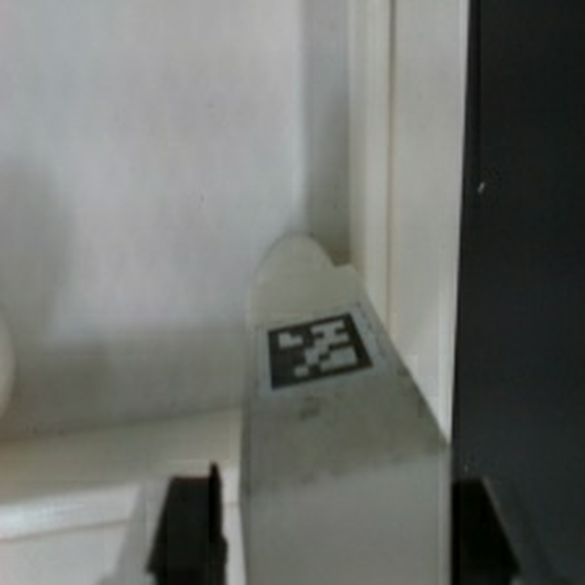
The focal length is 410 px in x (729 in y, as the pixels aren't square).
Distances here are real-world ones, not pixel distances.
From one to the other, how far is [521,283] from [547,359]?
0.075ft

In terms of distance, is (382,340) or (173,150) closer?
(382,340)

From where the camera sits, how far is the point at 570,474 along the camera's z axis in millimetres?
177

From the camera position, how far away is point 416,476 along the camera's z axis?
64 millimetres

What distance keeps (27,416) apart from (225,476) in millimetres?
76

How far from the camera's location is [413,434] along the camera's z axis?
0.219ft

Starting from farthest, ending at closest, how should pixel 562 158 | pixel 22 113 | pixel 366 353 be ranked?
pixel 562 158 > pixel 22 113 > pixel 366 353

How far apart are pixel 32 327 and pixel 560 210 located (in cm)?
19.5

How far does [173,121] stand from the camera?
0.139 meters

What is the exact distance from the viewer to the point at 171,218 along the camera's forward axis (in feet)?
0.469

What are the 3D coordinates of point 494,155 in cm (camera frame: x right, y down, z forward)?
(7.3, -2.7, 15.2)

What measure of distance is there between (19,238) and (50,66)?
3.5 cm

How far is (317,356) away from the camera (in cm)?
8.9

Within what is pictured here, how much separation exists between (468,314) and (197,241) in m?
0.104

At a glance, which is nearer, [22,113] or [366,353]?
[366,353]

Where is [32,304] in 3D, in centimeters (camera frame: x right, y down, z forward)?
(-9.1, 0.3, 14.3)

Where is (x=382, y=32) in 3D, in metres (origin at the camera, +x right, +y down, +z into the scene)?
(0.024, -0.040, 0.116)

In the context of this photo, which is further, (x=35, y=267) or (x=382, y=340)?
(x=35, y=267)

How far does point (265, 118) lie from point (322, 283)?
44mm

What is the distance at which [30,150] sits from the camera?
0.444ft

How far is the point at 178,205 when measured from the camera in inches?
5.62

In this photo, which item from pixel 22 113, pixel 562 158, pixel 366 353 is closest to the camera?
pixel 366 353

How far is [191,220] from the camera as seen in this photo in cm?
14.4
